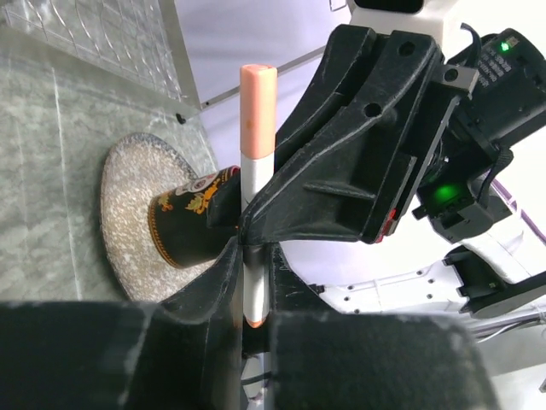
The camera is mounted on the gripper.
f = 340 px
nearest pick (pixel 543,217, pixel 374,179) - Pixel 374,179
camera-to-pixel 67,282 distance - 10.8 in
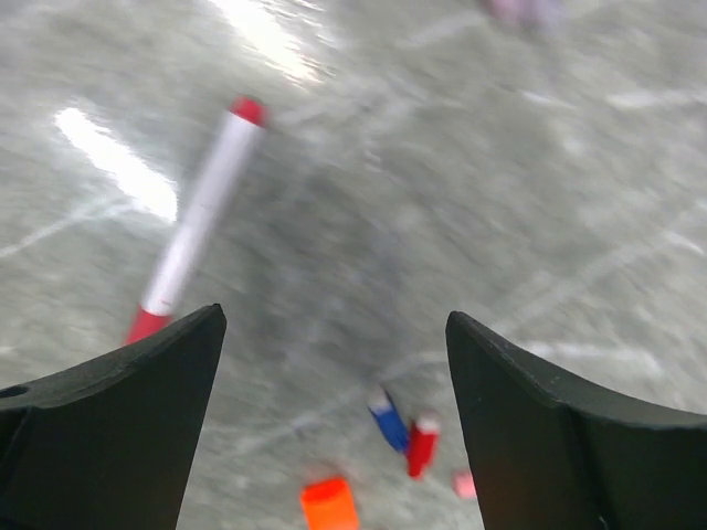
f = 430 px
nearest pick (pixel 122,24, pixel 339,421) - Pixel 122,24
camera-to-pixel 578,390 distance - 3.2 in
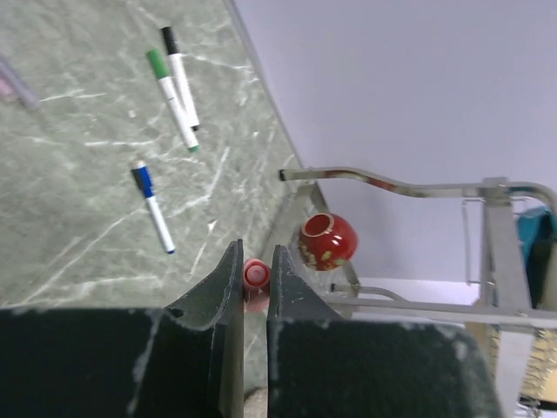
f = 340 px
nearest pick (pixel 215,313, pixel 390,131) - Pixel 215,313
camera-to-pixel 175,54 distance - 16.0 in
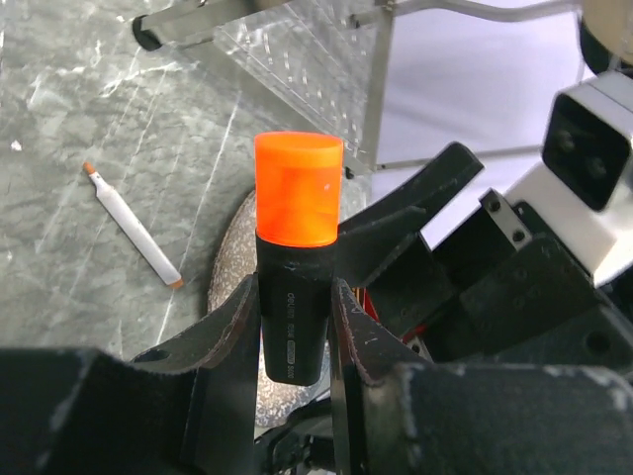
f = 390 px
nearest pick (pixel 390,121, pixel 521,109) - Pixel 521,109
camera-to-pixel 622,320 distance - 5.3 in
